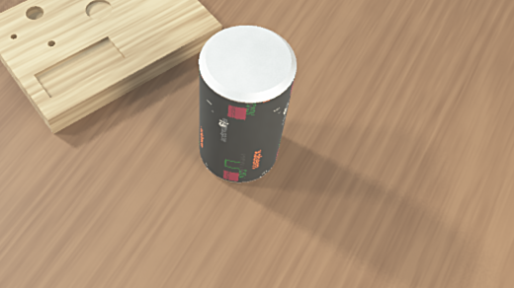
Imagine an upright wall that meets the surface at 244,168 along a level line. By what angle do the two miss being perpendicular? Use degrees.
90
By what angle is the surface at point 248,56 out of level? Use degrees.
0
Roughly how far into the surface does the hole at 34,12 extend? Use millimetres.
8
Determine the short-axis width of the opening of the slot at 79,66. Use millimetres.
30
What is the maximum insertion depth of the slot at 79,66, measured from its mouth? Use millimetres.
4
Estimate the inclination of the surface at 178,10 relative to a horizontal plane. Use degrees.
0
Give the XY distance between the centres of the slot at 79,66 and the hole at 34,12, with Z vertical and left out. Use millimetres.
79
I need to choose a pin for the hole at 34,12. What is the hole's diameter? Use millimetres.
17
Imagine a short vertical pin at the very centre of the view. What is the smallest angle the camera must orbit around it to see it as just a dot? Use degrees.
32
